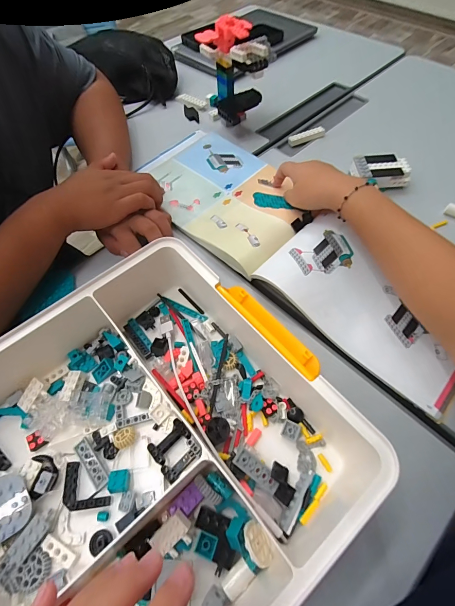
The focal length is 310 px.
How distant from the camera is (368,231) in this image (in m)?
0.342

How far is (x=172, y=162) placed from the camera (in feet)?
1.719

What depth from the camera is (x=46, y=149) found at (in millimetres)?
497

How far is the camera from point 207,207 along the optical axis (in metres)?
0.466

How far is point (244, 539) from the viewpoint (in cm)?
24.3

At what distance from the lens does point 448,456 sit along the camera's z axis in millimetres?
295

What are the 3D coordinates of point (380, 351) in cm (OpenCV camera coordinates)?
(17.2, 5.5, 34.8)

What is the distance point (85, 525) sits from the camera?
0.273m

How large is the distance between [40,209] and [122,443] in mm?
280

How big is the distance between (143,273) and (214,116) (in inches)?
15.82

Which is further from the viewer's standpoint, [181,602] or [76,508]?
[76,508]

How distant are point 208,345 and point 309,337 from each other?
11.9cm

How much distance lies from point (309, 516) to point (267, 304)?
215 millimetres

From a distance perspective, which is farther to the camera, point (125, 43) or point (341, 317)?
point (125, 43)

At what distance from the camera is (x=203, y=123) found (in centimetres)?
59.2

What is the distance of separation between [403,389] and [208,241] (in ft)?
0.954

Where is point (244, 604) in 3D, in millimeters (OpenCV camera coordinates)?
(13, 225, 230)

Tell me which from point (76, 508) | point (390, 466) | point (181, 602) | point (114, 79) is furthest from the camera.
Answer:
point (114, 79)

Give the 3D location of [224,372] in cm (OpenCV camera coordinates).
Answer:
(-0.3, 7.4, 32.9)

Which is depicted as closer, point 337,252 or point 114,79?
point 337,252

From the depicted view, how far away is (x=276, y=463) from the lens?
28.2 cm

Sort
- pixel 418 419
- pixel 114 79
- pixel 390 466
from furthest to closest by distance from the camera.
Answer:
1. pixel 114 79
2. pixel 418 419
3. pixel 390 466

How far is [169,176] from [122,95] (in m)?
0.319
